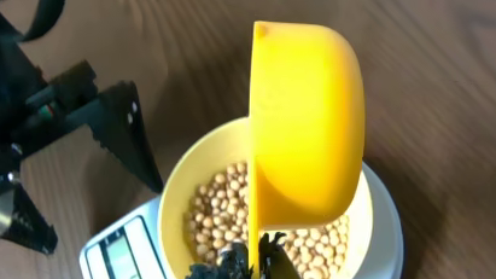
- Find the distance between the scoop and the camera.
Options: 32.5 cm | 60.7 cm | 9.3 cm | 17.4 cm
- 9.3 cm
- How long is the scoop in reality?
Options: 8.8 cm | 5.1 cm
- 5.1 cm
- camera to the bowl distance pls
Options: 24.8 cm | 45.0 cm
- 24.8 cm
